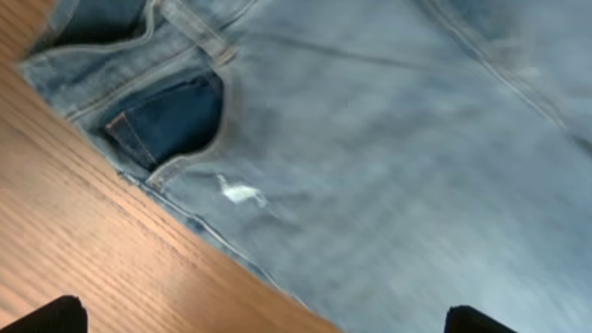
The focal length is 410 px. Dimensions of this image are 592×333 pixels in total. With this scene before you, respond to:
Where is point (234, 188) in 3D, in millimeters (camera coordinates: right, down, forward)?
(-42, 15, 276)

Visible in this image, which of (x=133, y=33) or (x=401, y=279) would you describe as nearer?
(x=133, y=33)

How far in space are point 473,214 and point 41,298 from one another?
1.055 ft

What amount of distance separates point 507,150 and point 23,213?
1.098 feet

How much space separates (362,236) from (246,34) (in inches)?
6.41

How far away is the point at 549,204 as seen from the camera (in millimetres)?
324

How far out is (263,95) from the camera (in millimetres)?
259

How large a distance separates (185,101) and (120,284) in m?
0.141

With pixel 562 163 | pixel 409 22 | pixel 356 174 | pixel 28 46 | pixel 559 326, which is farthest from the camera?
pixel 559 326

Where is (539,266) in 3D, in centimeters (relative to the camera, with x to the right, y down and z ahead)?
(19.7, 8.1, 34.3)

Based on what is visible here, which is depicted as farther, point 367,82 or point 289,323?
point 289,323

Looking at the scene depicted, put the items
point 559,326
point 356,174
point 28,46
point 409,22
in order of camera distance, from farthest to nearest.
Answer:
point 559,326 → point 356,174 → point 409,22 → point 28,46

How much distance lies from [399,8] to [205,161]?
0.153m

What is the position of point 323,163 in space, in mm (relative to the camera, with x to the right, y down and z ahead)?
(18, -2, 281)

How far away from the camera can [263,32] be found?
246 mm

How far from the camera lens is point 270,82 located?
0.257 metres

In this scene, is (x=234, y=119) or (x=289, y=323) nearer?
(x=234, y=119)

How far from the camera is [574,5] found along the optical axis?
10.81 inches

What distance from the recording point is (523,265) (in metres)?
0.340

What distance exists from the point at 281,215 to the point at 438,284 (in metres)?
0.143

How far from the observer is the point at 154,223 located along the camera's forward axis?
0.900 ft

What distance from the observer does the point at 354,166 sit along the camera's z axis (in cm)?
28.5

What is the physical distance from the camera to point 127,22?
0.231 meters
